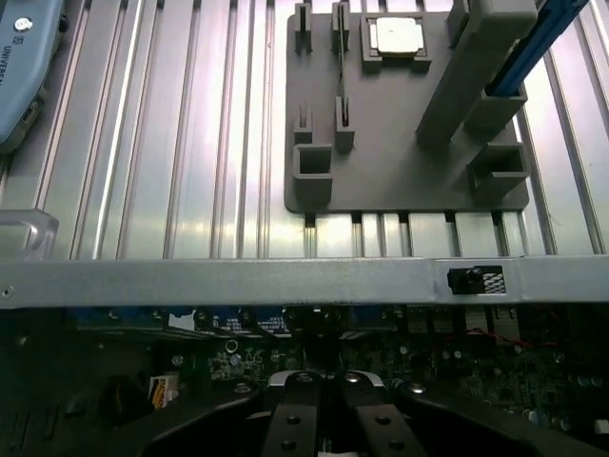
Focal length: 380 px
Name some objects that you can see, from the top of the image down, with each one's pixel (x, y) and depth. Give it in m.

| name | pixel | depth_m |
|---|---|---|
| blue plastic stick | [555, 16] | 0.237 |
| silver square chip | [389, 35] | 0.356 |
| silver metal bar | [573, 60] | 0.372 |
| silver metal bar | [562, 212] | 0.319 |
| silver metal bar | [476, 231] | 0.315 |
| silver metal bar | [430, 233] | 0.315 |
| silver metal bar | [547, 279] | 0.130 |

